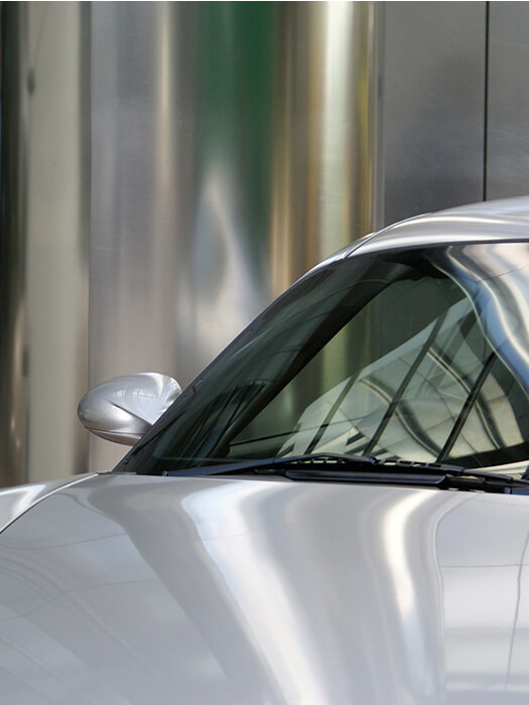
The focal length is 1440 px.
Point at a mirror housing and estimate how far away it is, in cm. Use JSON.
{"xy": [127, 405], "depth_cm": 289.4}
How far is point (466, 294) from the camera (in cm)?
266.7
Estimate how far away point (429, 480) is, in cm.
234.1
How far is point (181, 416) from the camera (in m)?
2.746
